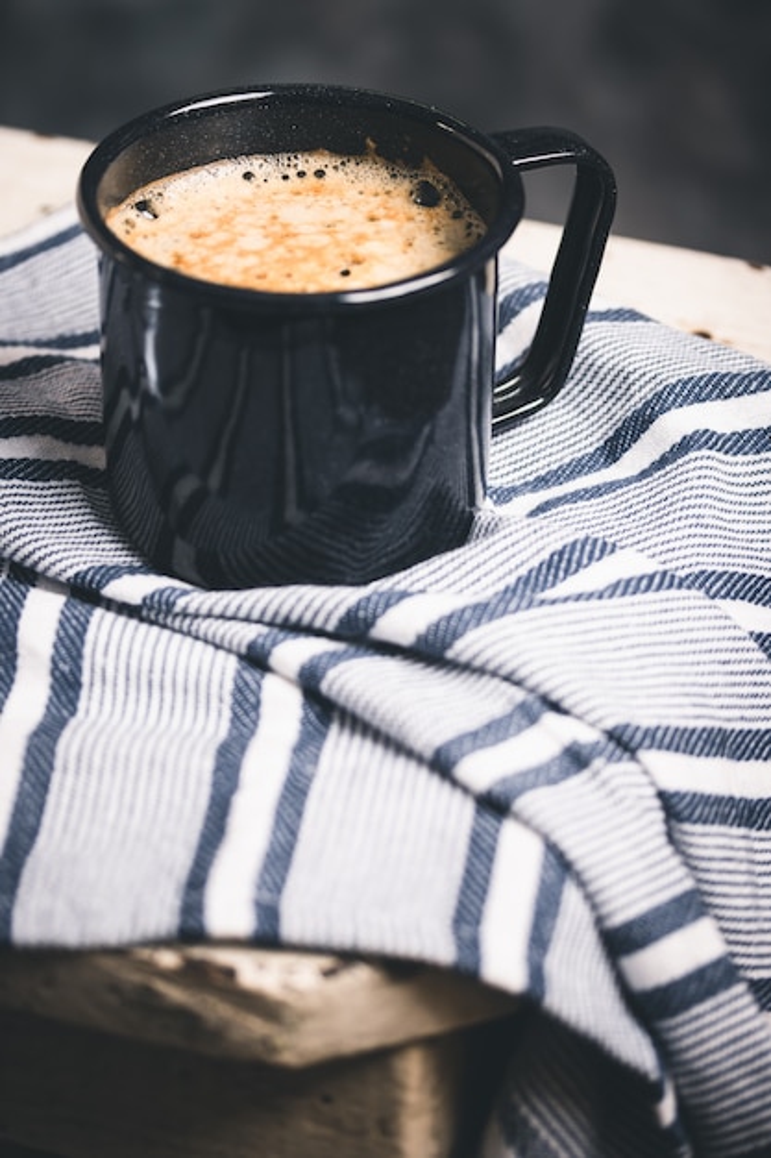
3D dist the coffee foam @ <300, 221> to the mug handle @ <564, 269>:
2.2 inches
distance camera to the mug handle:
17.5 inches
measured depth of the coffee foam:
17.0 inches
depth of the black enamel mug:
15.4 inches
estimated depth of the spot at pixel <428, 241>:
16.8 inches
